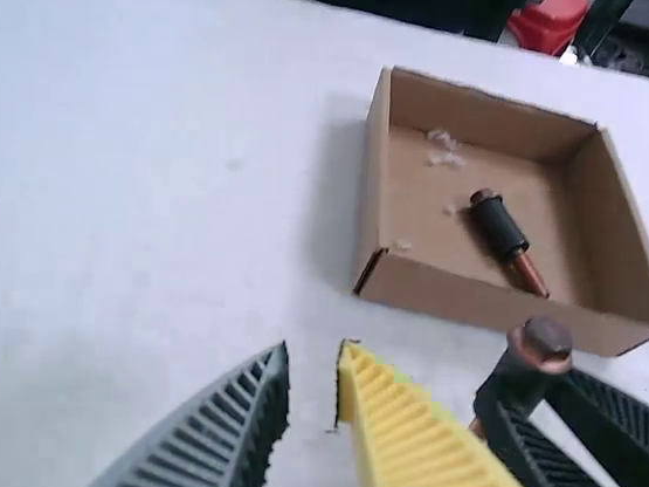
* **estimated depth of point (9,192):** 27.6 cm
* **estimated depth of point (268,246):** 29.0 cm
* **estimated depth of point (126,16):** 40.1 cm
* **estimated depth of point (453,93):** 35.3 cm
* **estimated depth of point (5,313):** 23.5 cm
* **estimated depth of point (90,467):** 20.4 cm
